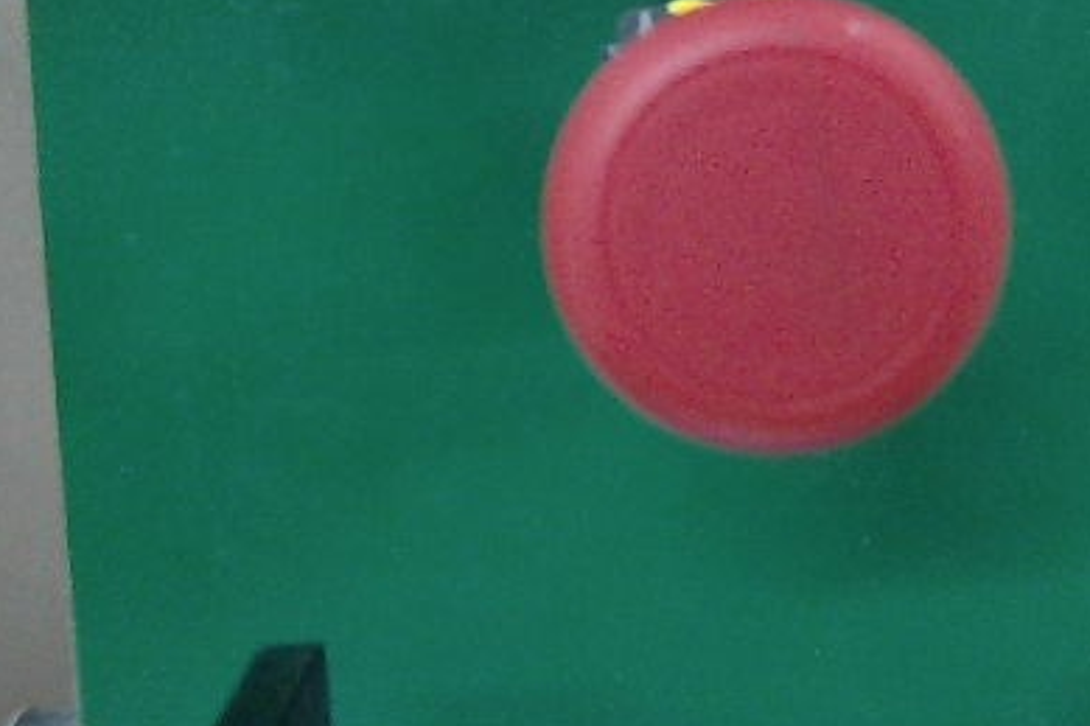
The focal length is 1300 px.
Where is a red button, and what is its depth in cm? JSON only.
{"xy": [777, 203], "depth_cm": 15.2}
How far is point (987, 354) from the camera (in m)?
0.180
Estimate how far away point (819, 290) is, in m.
0.152
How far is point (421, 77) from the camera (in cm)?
17.5
